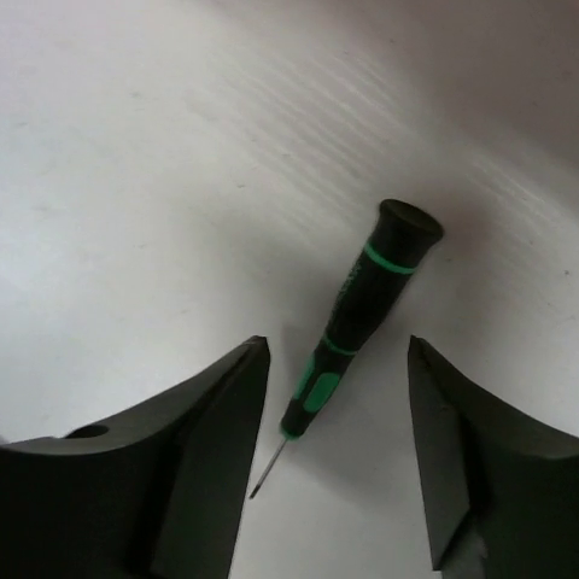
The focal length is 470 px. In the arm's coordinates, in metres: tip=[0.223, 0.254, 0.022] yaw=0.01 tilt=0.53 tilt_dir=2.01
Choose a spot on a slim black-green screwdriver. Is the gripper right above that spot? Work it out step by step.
Slim black-green screwdriver: pixel (358, 300)
Spot straight below the gripper: (337, 349)
Offset right in the image ~ 0.007 m
Offset up in the image ~ 0.019 m
Image right, in the arm's axes = (cos(yaw), sin(yaw)) = (cos(0.01), sin(0.01)) = (1.000, 0.010)
Image up, in the arm's axes = (-sin(yaw), cos(yaw)) = (-0.010, 1.000)
Move = offset right * image right + offset up * image up = 0.007 * (1.000, 0.010) + 0.019 * (-0.010, 1.000) = (0.007, 0.019) m
Target = tip + move = (0.223, 0.254) + (0.007, 0.019) = (0.230, 0.273) m
Distance to move = sqrt(0.007**2 + 0.019**2) = 0.02025 m
Lined up (within 0.02 m)? 0.02025 >= 0.02, so no
